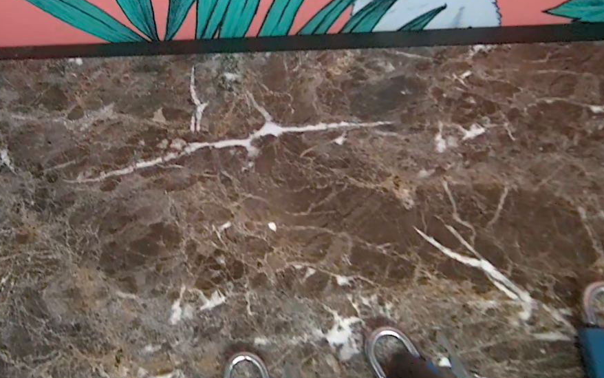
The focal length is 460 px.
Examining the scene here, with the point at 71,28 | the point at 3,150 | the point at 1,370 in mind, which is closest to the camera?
the point at 1,370

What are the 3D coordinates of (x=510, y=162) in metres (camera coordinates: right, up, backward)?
(0.153, 0.024, -0.435)

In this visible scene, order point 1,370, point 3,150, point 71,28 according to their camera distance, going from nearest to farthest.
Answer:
1. point 1,370
2. point 3,150
3. point 71,28

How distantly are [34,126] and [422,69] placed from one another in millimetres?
370

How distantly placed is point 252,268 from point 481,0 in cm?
32.7

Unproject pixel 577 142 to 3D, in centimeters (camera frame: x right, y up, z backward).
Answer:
(20.2, 3.9, -44.8)

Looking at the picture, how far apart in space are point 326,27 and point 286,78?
0.278 feet

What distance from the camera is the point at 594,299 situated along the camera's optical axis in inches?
15.62

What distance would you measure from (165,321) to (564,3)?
1.486 ft

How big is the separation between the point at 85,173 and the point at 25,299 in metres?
0.111

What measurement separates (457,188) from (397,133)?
0.059m

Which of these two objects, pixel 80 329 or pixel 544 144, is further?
pixel 544 144

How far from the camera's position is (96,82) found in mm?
429

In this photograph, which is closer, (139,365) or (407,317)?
(139,365)

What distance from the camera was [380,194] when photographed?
41.2 cm

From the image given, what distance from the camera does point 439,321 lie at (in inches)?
14.87

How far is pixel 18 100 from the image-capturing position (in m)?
0.411

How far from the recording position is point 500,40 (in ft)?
1.622

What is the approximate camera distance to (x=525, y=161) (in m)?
0.436

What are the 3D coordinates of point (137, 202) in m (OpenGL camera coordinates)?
(-0.140, -0.013, -0.385)

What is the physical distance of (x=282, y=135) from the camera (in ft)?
1.393

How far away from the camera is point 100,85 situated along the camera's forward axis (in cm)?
42.8

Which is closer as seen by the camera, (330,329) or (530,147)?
(330,329)
